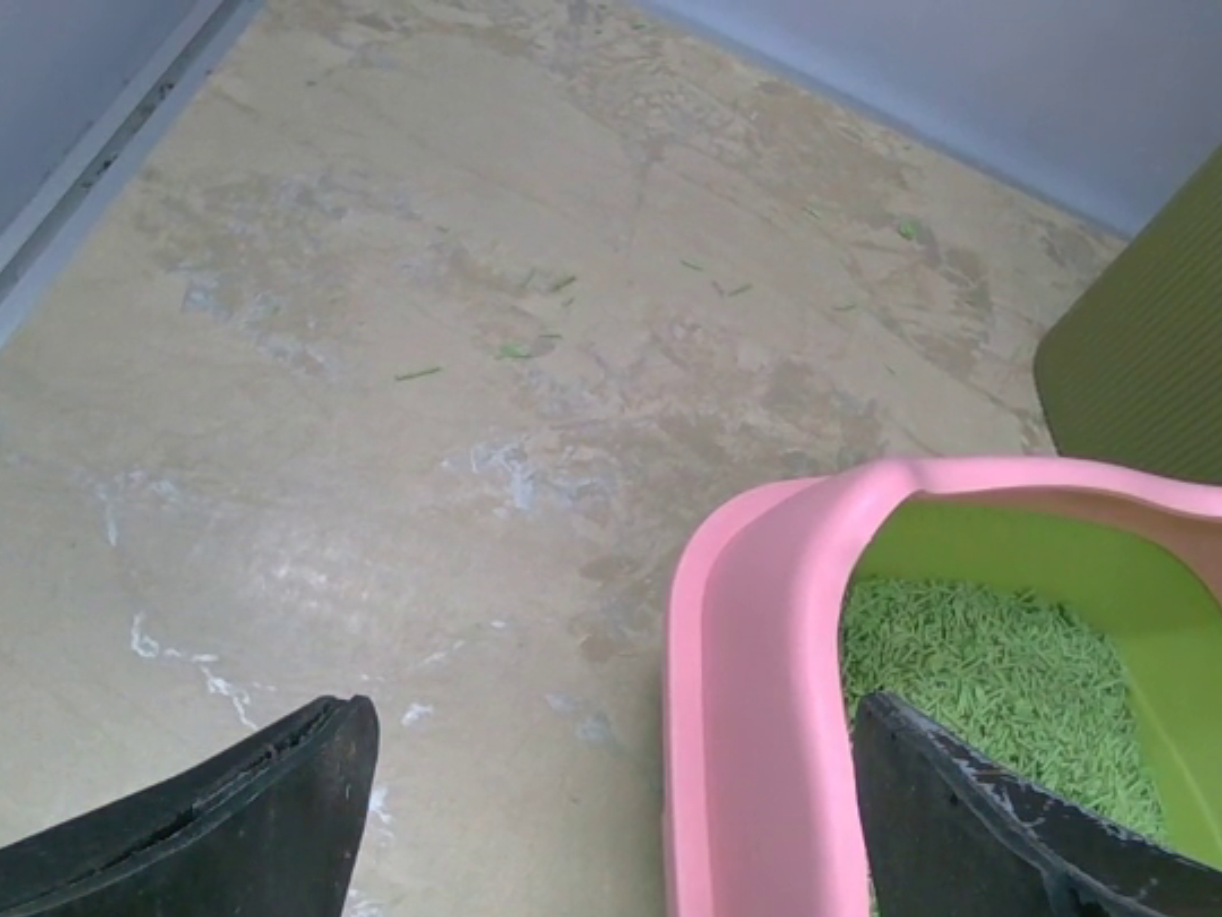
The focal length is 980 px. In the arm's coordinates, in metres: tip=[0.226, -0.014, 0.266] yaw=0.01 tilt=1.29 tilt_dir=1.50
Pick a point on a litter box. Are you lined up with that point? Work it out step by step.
Litter box: pixel (1195, 567)
Where the gripper would land, going straight down: (445, 899)
Offset right in the picture ≈ 0.294 m
Offset up in the picture ≈ 0.134 m
Picture right, in the arm's axes = (cos(yaw), sin(yaw)) = (cos(0.01), sin(0.01)) = (1.000, 0.010)
Picture up, in the arm's axes = (-sin(yaw), cos(yaw)) = (-0.010, 1.000)
Move = offset right · picture right + offset up · picture up = 0.294 · (1.000, 0.010) + 0.134 · (-0.010, 1.000) = (0.293, 0.137) m
New position = tip + move = (0.226, -0.014) + (0.293, 0.137) = (0.519, 0.123) m
Distance to move = √(0.293² + 0.137²) = 0.323 m
Lined up (within 0.02 m)? 0.323 ≥ 0.02, so no
